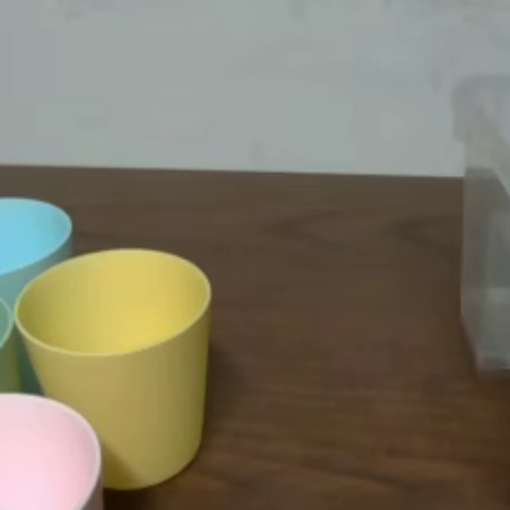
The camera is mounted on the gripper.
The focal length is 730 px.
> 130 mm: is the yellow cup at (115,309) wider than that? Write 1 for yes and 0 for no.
0
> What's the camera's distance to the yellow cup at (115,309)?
Roughly 333 mm.
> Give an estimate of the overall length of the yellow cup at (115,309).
It comes to about 103 mm.
